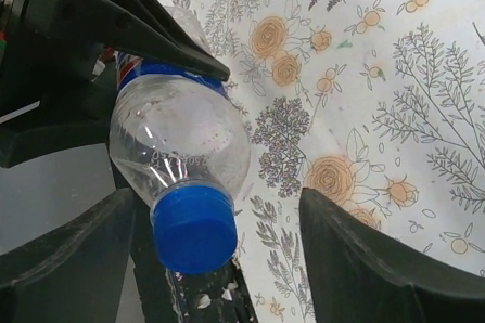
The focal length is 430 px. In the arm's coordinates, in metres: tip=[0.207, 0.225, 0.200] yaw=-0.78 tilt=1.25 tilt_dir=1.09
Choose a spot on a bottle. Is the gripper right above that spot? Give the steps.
Bottle: pixel (178, 134)
Where the gripper would land: (217, 197)
Error right in the image ≈ -0.025 m
Error up in the image ≈ 0.028 m
Image right, in the arm's axes = (cos(yaw), sin(yaw)) = (cos(-0.78), sin(-0.78)) = (0.711, -0.703)
Image up, in the arm's axes = (-sin(yaw), cos(yaw)) = (0.703, 0.711)
Move = error right * image right + error up * image up = -0.025 * (0.711, -0.703) + 0.028 * (0.703, 0.711) = (0.002, 0.037) m
New position = tip + move = (0.207, 0.225) + (0.002, 0.037) = (0.209, 0.262) m
Distance to move = sqrt(0.002^2 + 0.037^2) = 0.037 m
Lined up (within 0.02 m)? 0.037 >= 0.02, so no
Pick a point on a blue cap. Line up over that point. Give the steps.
Blue cap: pixel (194, 230)
Where the gripper would land: (217, 197)
Error right in the image ≈ -0.006 m
Error up in the image ≈ -0.011 m
Image right, in the arm's axes = (cos(yaw), sin(yaw)) = (cos(-0.78), sin(-0.78)) = (0.711, -0.703)
Image up, in the arm's axes = (-sin(yaw), cos(yaw)) = (0.703, 0.711)
Move = error right * image right + error up * image up = -0.006 * (0.711, -0.703) + (-0.011) * (0.703, 0.711) = (-0.012, -0.004) m
New position = tip + move = (0.207, 0.225) + (-0.012, -0.004) = (0.195, 0.221) m
Distance to move = sqrt((-0.012)^2 + (-0.004)^2) = 0.013 m
Lined up before the move (within 0.02 m)? 0.013 < 0.02, so yes
